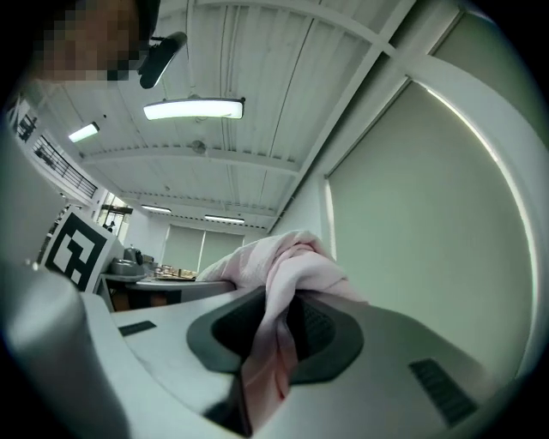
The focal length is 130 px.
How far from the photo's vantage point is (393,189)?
768mm

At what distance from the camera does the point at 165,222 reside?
4.009 meters

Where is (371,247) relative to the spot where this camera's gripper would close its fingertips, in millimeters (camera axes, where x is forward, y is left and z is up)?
(822, -774, -133)

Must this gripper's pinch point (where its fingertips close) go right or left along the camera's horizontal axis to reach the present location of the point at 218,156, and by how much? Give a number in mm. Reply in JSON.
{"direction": "left", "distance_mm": 890}

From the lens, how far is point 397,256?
2.244ft

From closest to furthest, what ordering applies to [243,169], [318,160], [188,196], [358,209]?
1. [358,209]
2. [318,160]
3. [243,169]
4. [188,196]

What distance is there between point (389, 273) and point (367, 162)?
994 mm

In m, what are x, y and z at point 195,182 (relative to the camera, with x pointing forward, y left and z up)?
(2.589, 1.863, 0.963)

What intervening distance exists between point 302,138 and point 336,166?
0.605 meters

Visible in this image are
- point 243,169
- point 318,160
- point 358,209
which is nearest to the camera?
point 358,209

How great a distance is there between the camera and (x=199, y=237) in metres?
4.097

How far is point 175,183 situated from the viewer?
259.8cm

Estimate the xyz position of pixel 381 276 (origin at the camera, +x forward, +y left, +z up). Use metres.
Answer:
(0.778, -0.770, -0.385)

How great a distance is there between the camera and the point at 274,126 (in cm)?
143.9

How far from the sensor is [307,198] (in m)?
2.017

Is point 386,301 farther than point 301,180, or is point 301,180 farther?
point 301,180

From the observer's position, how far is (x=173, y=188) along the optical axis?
9.174ft

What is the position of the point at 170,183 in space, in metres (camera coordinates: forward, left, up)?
(2.616, 2.653, 1.011)

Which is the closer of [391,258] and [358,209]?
[391,258]

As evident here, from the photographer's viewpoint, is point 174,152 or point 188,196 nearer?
point 174,152

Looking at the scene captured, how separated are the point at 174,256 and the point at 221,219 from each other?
2251 millimetres

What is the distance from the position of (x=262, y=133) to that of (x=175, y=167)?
6.334ft

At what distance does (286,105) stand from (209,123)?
1002 millimetres

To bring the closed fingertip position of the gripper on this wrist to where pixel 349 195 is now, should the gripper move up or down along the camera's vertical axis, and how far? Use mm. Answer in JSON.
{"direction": "up", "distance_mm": 370}

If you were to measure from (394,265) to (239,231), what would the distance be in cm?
392.1

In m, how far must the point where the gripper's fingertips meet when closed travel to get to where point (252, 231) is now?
4.116

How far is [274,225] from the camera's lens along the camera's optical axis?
4.391 m
